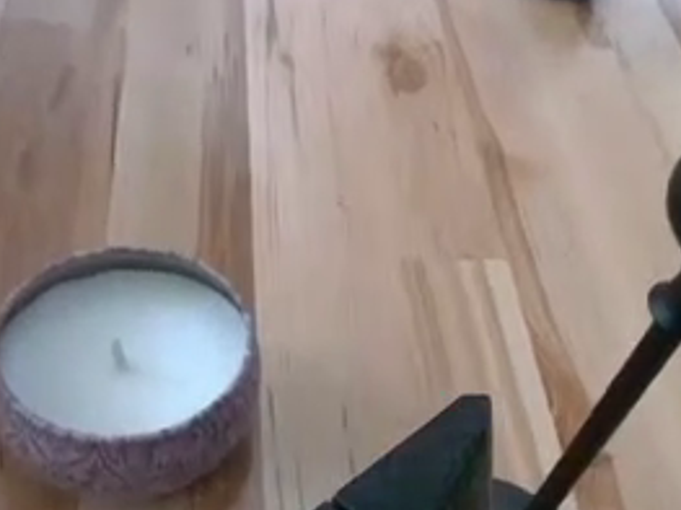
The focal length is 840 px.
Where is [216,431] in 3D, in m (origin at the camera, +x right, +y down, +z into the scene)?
(-0.029, 0.043, 0.213)

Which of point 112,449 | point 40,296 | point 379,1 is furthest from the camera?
point 379,1

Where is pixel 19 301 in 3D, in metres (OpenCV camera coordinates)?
(-0.076, 0.012, 0.225)

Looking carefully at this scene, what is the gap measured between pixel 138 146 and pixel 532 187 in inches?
5.76

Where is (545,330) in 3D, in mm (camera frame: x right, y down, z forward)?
(71, 26, 284)

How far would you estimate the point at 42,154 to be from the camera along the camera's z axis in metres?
0.311

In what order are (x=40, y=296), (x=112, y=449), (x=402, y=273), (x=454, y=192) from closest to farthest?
1. (x=112, y=449)
2. (x=40, y=296)
3. (x=402, y=273)
4. (x=454, y=192)

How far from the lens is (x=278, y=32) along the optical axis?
38.1 cm

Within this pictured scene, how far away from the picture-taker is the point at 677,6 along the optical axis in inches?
18.15

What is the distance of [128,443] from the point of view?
203 mm

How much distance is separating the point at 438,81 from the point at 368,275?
0.401 feet

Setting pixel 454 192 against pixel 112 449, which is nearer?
pixel 112 449

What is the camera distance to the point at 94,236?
11.32 inches

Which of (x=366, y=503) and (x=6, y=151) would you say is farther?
(x=6, y=151)

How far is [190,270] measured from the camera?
237 mm

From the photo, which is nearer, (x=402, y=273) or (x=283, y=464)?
(x=283, y=464)

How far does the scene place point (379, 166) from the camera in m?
0.330

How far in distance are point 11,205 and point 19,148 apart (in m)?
0.027

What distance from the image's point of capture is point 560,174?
13.48 inches

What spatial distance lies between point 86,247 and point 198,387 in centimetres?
8.6

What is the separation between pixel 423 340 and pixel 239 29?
174 millimetres

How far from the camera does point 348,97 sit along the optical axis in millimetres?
357
